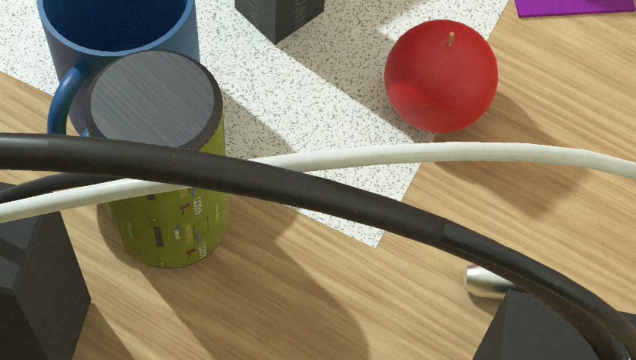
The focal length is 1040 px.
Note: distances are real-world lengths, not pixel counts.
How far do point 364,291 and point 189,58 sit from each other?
16.8cm

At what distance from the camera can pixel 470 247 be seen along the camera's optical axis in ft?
0.979

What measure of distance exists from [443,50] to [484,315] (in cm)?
15.1

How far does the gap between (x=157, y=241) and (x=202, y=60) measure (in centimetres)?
15.1

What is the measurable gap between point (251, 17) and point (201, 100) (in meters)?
0.183

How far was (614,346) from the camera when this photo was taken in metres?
0.415

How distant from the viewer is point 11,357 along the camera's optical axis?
515 millimetres

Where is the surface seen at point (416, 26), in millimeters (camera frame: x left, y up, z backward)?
(-58, 90, -610)

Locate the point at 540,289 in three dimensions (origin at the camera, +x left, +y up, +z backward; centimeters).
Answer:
(-7.4, -3.6, -34.4)

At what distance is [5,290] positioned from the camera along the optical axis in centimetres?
43.9

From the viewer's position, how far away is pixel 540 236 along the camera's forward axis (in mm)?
605

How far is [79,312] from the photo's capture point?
1.806 feet

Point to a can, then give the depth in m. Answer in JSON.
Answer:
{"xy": [167, 117], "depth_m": 0.488}

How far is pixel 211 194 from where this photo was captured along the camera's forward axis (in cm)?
53.2

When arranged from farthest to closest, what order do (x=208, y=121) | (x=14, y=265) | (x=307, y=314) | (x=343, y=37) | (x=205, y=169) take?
1. (x=343, y=37)
2. (x=307, y=314)
3. (x=208, y=121)
4. (x=14, y=265)
5. (x=205, y=169)

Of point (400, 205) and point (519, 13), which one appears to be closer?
point (400, 205)

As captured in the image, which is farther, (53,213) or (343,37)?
(343,37)

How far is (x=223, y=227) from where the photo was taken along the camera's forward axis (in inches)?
22.87
